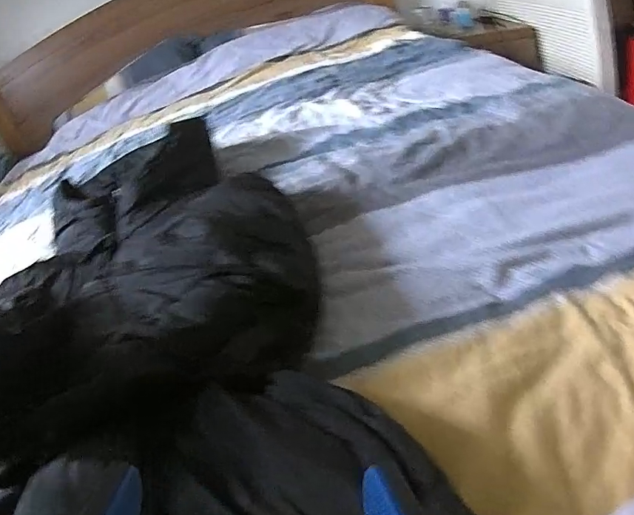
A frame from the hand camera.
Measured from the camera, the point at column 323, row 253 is 46.9 centimetres away.
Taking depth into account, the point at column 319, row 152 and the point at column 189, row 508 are 55.9 centimetres apart.
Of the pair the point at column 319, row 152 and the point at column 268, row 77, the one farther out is the point at column 268, row 77.
